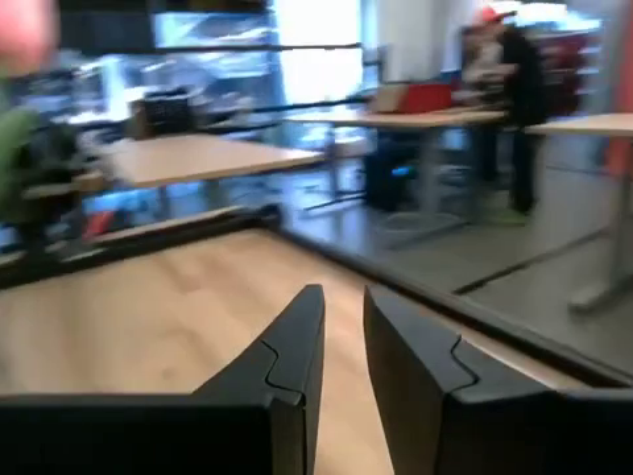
How far into the scene is point column 446, row 29, counting from the camera, in inches? 149.9 inches
How far into the scene is point column 239, row 285, counting from the camera, in inches? 23.2 inches
How far into the scene is point column 617, row 407, counting from the camera, in inches? 1.4 inches
How far into the scene is point column 363, row 194, counting from the camera, in inches? 155.5 inches
How far into the scene is point column 489, row 65, counting from the camera, in inches? 96.2 inches
How far into the scene is point column 71, row 411, counting from the camera, in inches? 1.4 inches
Distance of point column 446, row 29 relative to point column 239, row 285, in inches? 155.7 inches
What's the depth of point column 241, row 317 in this frame, in inches? 19.9 inches
